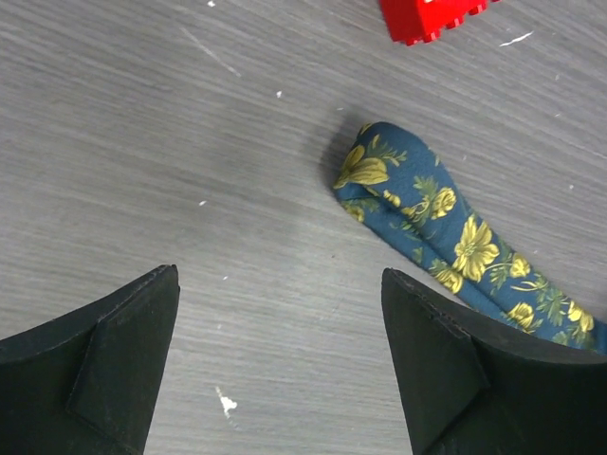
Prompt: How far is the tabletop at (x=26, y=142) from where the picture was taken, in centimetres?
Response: 19.1 centimetres

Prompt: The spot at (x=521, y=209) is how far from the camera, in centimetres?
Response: 29.2 centimetres

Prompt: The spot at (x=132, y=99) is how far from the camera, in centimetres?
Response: 20.2 centimetres

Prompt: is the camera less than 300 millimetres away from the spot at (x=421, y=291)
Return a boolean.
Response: True

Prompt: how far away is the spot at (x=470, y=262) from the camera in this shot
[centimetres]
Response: 27.2 centimetres

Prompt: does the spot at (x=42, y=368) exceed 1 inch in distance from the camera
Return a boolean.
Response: True

